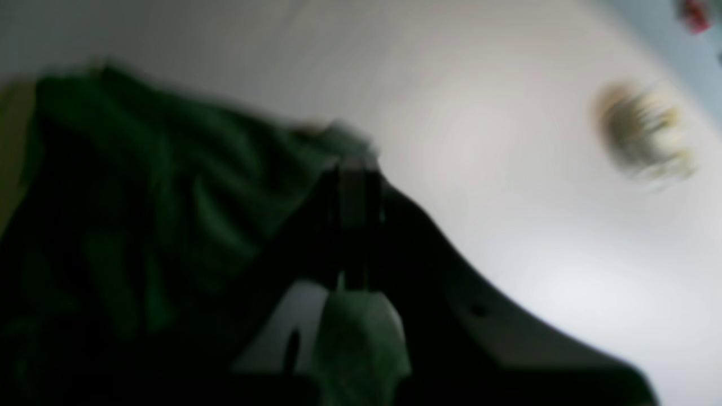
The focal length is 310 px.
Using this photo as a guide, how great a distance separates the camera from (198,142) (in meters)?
0.202

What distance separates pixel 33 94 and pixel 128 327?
156 mm

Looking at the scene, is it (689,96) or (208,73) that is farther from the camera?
(689,96)

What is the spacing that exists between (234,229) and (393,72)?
6.98 inches

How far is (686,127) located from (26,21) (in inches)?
24.00

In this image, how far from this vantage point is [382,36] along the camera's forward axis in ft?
0.852

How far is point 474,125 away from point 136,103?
253mm

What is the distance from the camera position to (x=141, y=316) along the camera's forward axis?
18.4 cm

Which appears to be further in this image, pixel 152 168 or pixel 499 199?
pixel 499 199

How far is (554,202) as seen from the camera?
0.280 meters

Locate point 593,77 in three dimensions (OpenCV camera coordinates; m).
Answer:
(0.239, -0.130, 0.316)

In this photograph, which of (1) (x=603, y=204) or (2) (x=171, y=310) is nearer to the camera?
(2) (x=171, y=310)

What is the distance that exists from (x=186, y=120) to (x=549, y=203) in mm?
300

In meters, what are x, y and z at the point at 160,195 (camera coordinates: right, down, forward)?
(-0.124, -0.005, 0.190)

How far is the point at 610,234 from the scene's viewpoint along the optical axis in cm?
29.0

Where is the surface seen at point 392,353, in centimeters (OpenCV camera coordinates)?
(2.0, 9.9, 20.4)

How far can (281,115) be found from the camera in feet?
0.758

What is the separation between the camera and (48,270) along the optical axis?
6.92 inches

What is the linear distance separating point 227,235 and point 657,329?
0.385 m

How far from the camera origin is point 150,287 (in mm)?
187

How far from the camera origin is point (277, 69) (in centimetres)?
23.5
